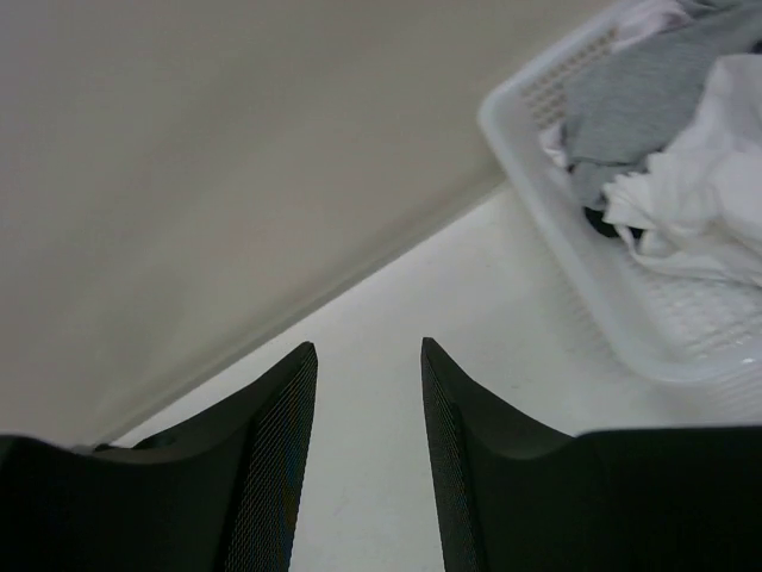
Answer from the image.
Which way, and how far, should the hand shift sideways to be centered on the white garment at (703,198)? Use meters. 0.242 right
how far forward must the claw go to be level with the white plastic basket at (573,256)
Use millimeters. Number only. 156
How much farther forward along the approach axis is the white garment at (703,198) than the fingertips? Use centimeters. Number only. 18.8
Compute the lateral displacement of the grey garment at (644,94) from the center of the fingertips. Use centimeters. 23.8 right
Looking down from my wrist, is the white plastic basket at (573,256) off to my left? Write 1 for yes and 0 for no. 0
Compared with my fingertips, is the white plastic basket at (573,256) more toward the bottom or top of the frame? top
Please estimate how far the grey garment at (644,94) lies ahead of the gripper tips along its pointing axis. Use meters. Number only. 0.312
